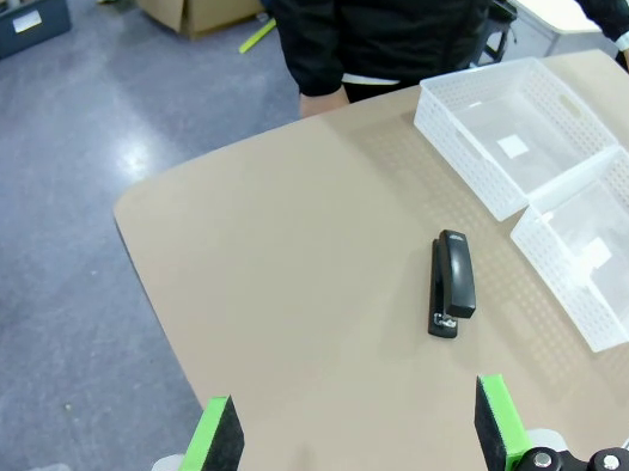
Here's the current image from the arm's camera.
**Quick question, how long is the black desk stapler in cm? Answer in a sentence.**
I make the black desk stapler about 11.7 centimeters.

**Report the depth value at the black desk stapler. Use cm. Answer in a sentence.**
It's 42.1 centimeters away.

